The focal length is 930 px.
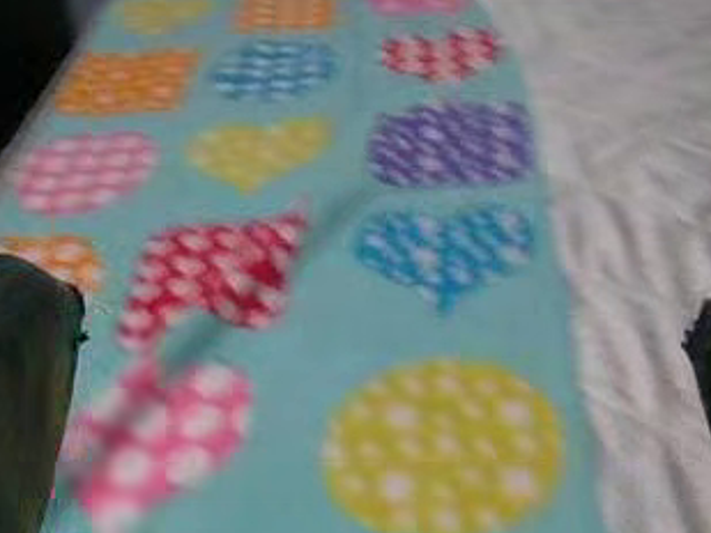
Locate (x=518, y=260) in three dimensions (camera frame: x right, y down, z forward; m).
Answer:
(0.111, -0.003, 0.644)

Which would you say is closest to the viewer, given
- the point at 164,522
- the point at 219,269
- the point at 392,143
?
the point at 164,522

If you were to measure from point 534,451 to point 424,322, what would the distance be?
125 millimetres

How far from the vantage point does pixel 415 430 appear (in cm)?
52.3

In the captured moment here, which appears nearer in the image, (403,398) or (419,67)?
(403,398)

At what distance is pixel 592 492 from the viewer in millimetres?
477

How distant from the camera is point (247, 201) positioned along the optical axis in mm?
735

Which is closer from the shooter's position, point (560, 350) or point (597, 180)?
point (560, 350)

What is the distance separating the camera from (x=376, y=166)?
2.497ft

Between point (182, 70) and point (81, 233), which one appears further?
point (182, 70)

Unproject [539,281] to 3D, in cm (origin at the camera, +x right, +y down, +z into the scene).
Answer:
(12.1, 1.0, 62.4)

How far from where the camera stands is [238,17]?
3.383 ft

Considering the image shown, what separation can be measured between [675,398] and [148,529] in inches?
11.72

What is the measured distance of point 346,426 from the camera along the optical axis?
0.53 meters

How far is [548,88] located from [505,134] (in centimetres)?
9.5

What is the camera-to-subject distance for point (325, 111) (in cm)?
84.5

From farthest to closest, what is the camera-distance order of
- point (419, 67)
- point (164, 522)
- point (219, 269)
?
1. point (419, 67)
2. point (219, 269)
3. point (164, 522)

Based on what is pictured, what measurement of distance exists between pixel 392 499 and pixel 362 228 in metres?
0.26

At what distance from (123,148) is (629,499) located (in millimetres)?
534

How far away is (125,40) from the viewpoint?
100.1 centimetres

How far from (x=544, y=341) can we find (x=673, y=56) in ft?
1.42

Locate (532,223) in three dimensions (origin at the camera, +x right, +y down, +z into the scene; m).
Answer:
(0.126, -0.030, 0.680)

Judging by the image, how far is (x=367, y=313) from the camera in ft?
2.01
